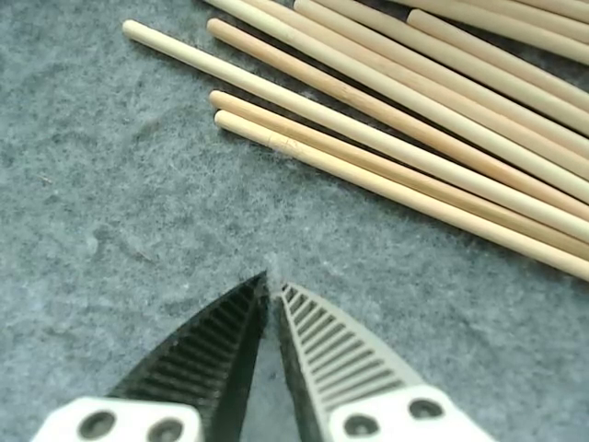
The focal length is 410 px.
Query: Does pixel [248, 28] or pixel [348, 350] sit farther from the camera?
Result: pixel [248, 28]
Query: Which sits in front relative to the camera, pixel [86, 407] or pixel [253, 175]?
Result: pixel [86, 407]
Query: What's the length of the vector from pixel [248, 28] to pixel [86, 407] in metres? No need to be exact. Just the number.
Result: 0.12
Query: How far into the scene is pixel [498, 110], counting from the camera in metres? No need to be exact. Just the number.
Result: 0.13
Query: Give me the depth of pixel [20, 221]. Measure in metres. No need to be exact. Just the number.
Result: 0.15
